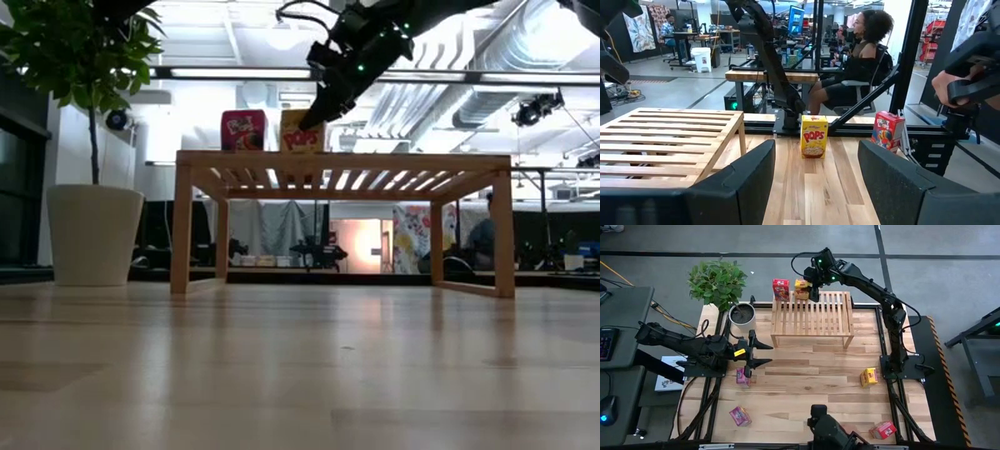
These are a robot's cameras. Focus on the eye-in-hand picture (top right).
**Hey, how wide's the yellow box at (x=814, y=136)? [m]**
0.075 m

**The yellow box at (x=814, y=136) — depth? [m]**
0.576 m

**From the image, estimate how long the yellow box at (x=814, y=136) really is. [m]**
0.125 m

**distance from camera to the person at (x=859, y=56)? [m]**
1.757 m

